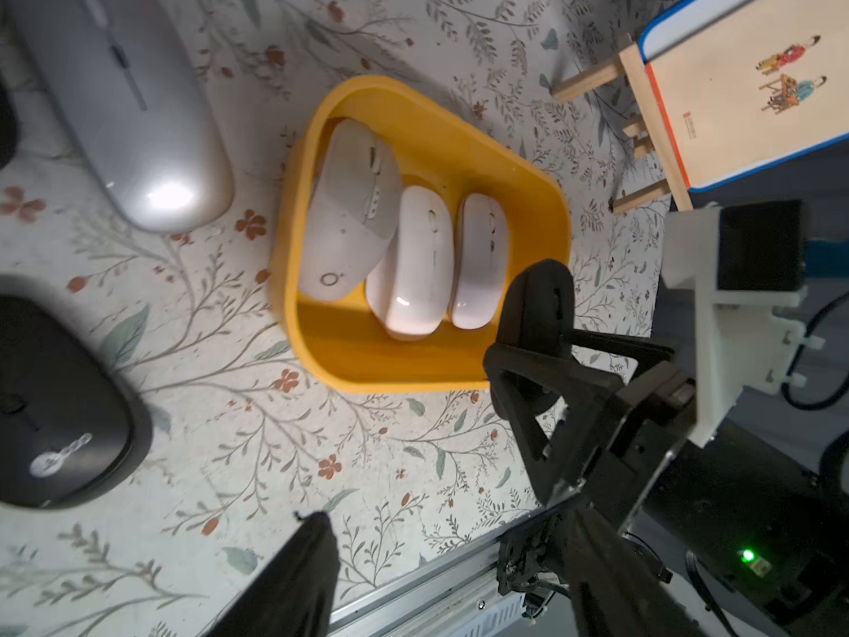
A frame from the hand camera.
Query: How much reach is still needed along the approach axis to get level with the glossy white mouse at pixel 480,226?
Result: Along the tool axis, the glossy white mouse at pixel 480,226 sits beyond the tool tip by 9.8 in.
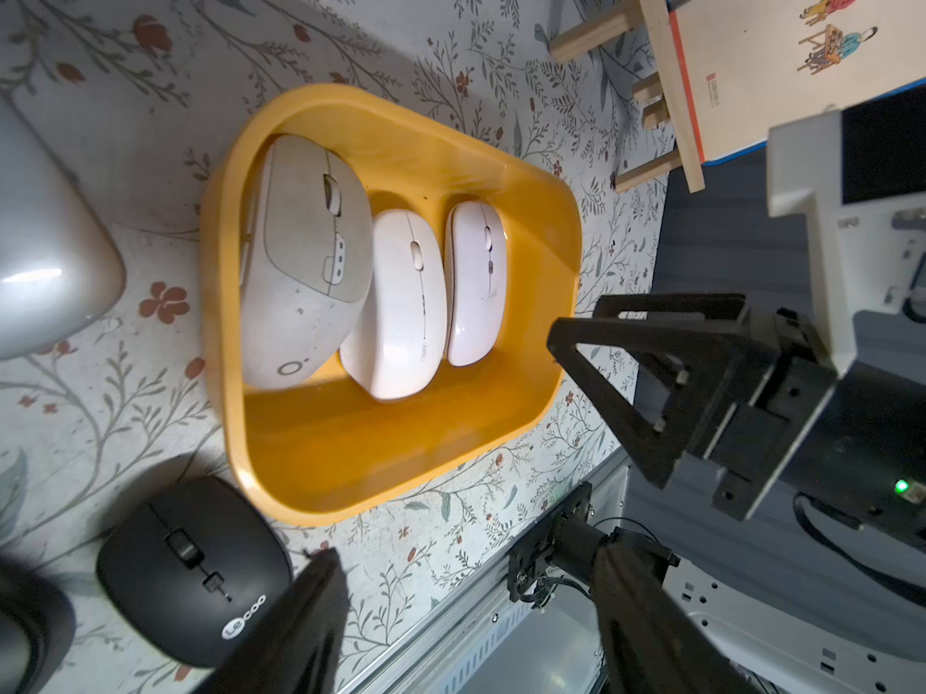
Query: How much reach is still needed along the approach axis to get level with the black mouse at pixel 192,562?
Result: Along the tool axis, the black mouse at pixel 192,562 sits beyond the tool tip by 1.9 in.
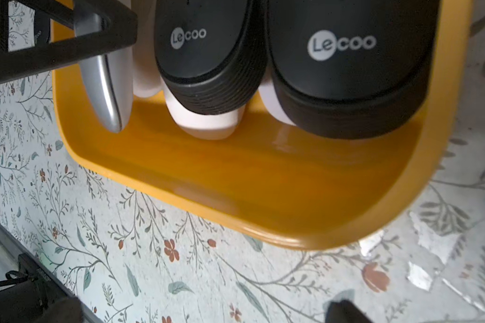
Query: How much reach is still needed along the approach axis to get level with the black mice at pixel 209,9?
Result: Along the tool axis, the black mice at pixel 209,9 sits beyond the tool tip by 3.3 in.
